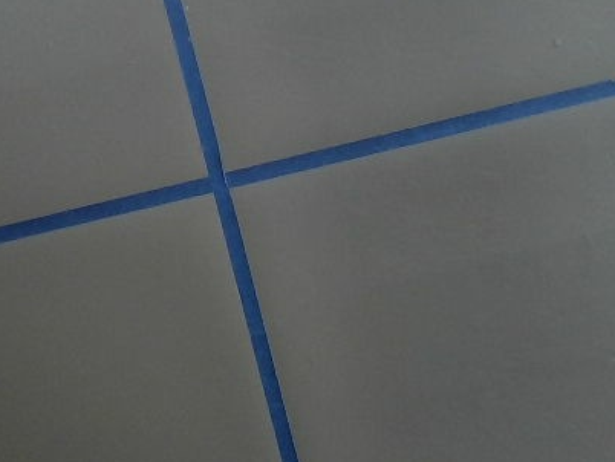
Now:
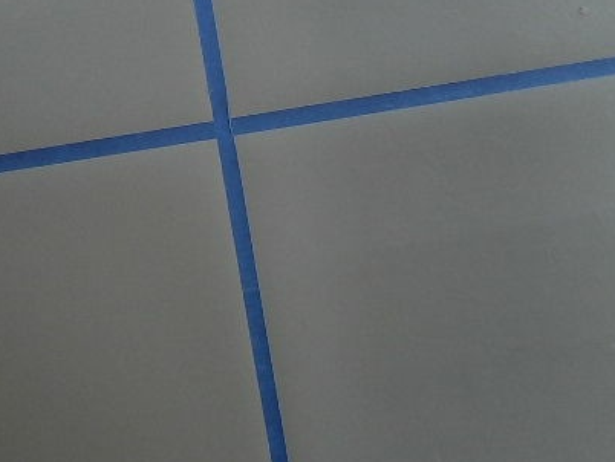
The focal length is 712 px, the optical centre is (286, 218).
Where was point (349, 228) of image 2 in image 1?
[346, 268]
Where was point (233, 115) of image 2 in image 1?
[227, 170]
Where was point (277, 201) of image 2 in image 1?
[275, 247]
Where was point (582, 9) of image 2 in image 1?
[555, 41]
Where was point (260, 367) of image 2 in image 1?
[272, 406]
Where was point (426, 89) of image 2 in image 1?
[409, 130]
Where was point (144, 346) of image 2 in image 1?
[160, 394]
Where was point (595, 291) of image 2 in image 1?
[589, 310]
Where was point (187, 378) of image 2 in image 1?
[203, 421]
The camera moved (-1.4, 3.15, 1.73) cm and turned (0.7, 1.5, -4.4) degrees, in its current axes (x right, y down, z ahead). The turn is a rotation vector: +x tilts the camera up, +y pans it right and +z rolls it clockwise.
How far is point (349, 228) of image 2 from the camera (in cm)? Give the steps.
Match in image 1: (346, 268)
Lens distortion: small
With the camera's turn undone = (346, 268) rotated by (-0.7, -1.5, 4.4) degrees = (323, 280)
Parallax in y = 280 − 228 = 52 px
Pixels from centre = 280 − 218 = 62 px
Depth = (focal length × move down − pixels from centre × move ahead) / parallax = (712 × 3.15 − 62 × 1.73) / 52 = (2242.8 − 107.26) / 52 = 2135.54 / 52 = 41.1 cm
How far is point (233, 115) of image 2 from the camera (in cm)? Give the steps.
Match in image 1: (227, 170)
Lens distortion: small
With the camera's turn undone = (227, 170) rotated by (-0.7, -1.5, 4.4) degrees = (212, 174)
Parallax in y = 174 − 115 = 59 px
Pixels from centre = 174 − 218 = -44 px
Depth = (focal length × move down − pixels from centre × move ahead) / parallax = (712 × 3.15 − (-44) × 1.73) / 59 = (2242.8 − (-76.12)) / 59 = 2318.92 / 59 = 39.3 cm
